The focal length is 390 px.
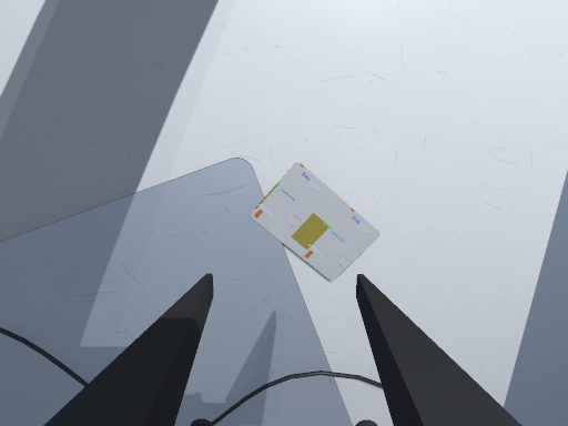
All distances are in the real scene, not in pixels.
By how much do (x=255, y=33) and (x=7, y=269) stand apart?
252 millimetres

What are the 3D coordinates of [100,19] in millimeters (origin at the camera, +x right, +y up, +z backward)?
(-115, 121, -242)

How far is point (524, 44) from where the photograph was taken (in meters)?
0.255

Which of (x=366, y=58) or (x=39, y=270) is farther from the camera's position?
(x=39, y=270)

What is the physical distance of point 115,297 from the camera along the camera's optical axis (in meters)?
0.304

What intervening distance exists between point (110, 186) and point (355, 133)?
0.179 m

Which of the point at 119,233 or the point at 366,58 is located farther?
the point at 119,233

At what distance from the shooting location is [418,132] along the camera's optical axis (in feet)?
0.892

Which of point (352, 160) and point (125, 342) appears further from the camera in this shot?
point (125, 342)

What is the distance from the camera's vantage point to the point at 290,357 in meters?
0.328

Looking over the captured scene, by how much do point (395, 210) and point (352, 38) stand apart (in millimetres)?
125

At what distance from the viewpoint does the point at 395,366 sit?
4.43 inches

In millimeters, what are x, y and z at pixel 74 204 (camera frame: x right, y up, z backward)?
(-152, 6, -281)

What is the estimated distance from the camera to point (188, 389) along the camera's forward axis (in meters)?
0.336

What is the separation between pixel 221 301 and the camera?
0.308 metres

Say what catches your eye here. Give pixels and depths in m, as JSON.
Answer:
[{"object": "card", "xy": [314, 222], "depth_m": 0.287}]

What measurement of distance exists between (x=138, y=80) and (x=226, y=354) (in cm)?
22.3

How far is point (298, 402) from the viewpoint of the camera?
0.344 meters
